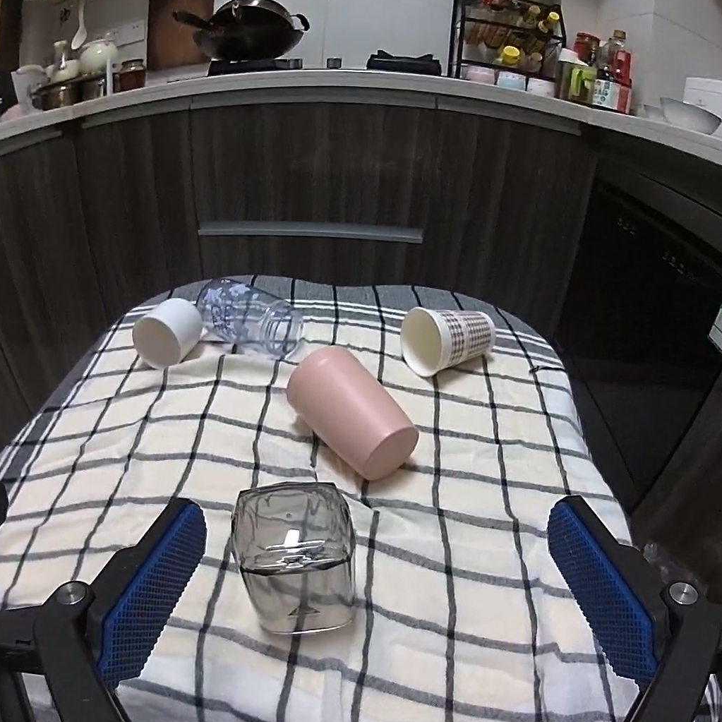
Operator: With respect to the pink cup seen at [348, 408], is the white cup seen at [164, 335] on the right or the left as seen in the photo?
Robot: left
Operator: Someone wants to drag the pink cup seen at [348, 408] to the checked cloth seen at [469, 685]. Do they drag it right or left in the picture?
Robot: right
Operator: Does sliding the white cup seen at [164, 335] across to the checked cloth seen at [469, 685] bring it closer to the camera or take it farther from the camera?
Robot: closer
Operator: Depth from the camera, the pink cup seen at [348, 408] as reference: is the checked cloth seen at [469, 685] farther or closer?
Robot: closer
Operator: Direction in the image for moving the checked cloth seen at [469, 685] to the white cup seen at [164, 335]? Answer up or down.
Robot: up
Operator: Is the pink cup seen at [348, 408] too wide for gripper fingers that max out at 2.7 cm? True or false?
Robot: true
